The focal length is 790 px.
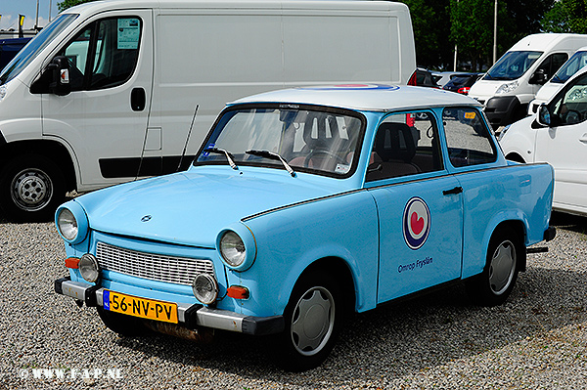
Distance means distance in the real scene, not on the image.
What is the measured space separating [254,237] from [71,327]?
208 cm

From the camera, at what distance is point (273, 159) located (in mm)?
5375

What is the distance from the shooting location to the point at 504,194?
5961 mm

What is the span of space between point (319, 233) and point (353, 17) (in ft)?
21.6

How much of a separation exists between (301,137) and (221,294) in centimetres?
146

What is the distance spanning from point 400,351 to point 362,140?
139 centimetres

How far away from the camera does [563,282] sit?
693 centimetres

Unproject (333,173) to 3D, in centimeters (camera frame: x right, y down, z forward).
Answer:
(25, -14, 508)

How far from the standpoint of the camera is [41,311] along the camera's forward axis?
19.6 ft

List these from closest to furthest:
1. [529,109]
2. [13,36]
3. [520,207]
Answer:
[520,207]
[529,109]
[13,36]

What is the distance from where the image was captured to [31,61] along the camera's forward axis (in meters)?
9.18

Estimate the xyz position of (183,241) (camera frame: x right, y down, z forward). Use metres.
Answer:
(-0.60, 0.26, 4.34)

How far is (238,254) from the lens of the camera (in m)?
4.20

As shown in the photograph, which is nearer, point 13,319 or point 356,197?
point 356,197

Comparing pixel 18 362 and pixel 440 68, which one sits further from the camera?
pixel 440 68

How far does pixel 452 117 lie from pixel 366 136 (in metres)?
1.05

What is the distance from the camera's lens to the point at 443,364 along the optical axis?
492 centimetres

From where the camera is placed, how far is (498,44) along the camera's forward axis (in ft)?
178

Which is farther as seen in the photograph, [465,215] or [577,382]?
[465,215]

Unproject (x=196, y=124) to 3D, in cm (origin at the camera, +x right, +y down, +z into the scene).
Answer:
(-121, -88, 989)

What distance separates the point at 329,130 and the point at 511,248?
1.95m

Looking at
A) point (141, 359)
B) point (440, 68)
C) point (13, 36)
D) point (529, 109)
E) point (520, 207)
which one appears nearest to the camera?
point (141, 359)

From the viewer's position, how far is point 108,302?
4.66m
